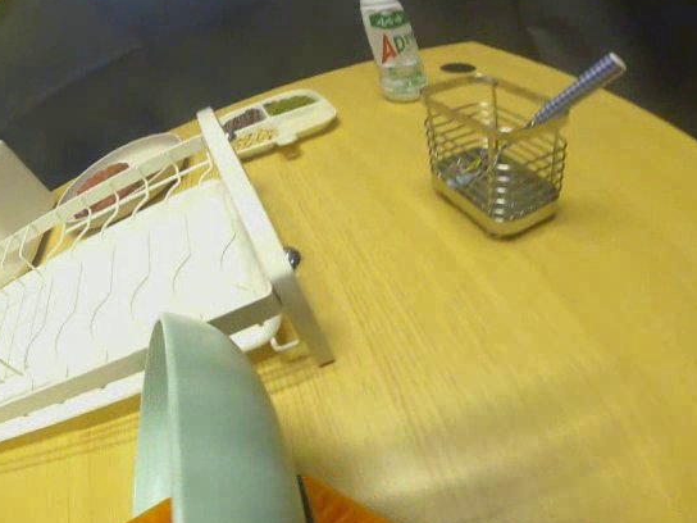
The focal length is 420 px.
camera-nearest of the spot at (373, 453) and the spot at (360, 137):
the spot at (373, 453)
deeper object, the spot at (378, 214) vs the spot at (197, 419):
the spot at (378, 214)
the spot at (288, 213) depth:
369 millimetres
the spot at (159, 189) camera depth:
437 millimetres
